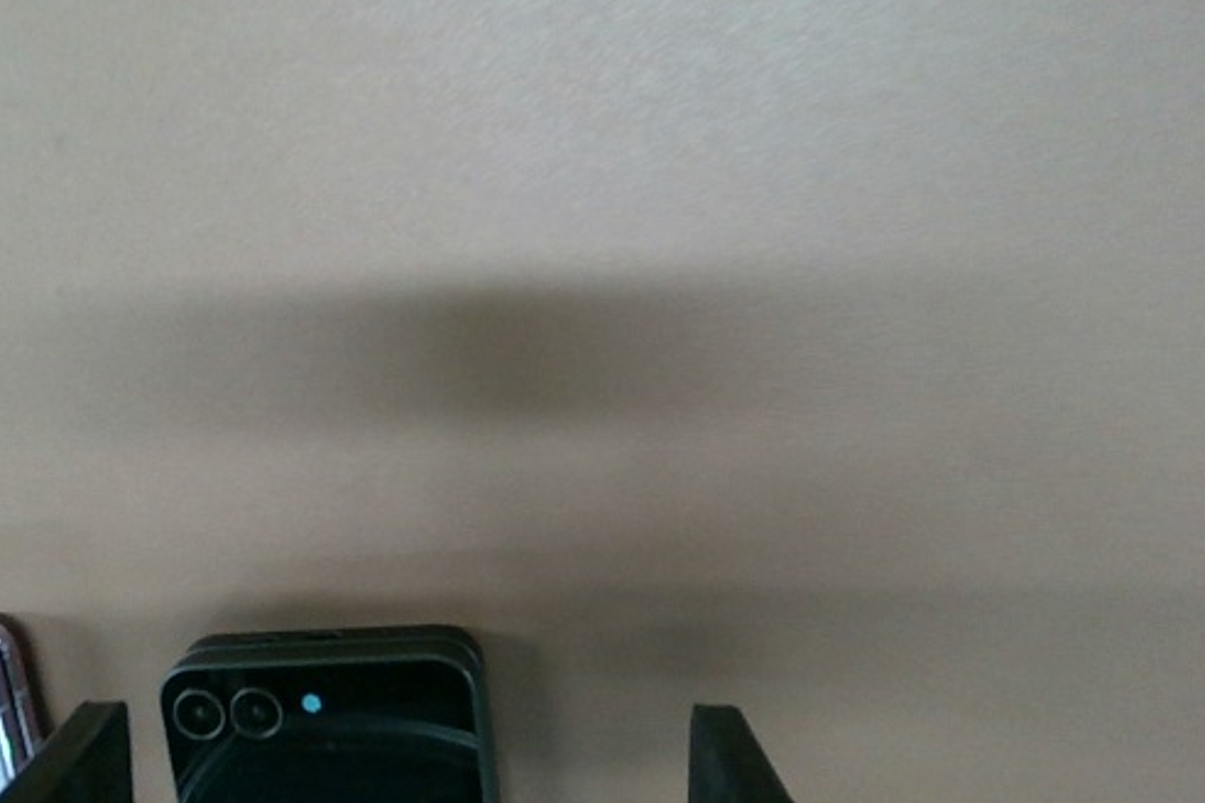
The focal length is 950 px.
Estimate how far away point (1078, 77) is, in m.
0.175
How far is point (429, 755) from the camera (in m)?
0.203
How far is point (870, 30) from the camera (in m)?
0.177
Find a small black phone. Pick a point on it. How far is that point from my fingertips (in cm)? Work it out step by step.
Where the fingertips would meet: pixel (411, 726), depth ≈ 16.4 cm
Small black phone: pixel (329, 750), depth ≈ 20.6 cm
Ahead = object depth - fingertip depth = 20.6 - 16.4 = 4.2 cm
Right of the fingertips ≈ -2.0 cm
Down from the fingertips ≈ 2.1 cm
Total distance = √(ahead² + right² + down²) = √(4.2² + (-2.0)² + 2.1²) = 5.1 cm
